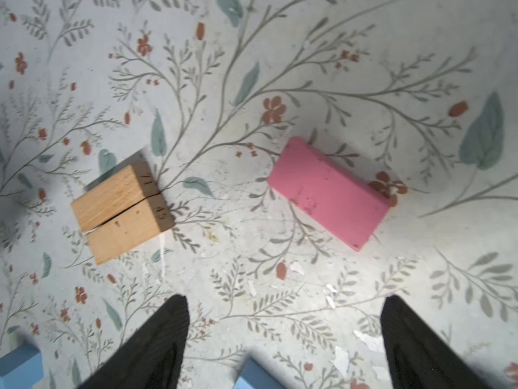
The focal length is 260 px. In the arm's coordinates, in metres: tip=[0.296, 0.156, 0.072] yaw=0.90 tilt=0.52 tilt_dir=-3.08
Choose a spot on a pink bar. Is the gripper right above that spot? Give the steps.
Pink bar: at (335, 197)
Going straight down, the gripper lands at: (320, 243)
Offset right in the image ≈ 0.011 m
Offset up in the image ≈ 0.030 m
Image right, in the arm's axes = (cos(yaw), sin(yaw)) = (cos(0.90), sin(0.90)) = (0.622, 0.783)
Image up, in the arm's axes = (-sin(yaw), cos(yaw)) = (-0.783, 0.622)
Move = offset right × image right + offset up × image up = 0.011 × (0.622, 0.783) + 0.030 × (-0.783, 0.622) = (-0.017, 0.027) m
Goal = tip + move = (0.296, 0.156) + (-0.017, 0.027) = (0.279, 0.183) m
Length of the move = √((-0.017)² + 0.027²) = 0.032 m
Lined up (within 0.02 m)? 0.032 ≥ 0.02, so no
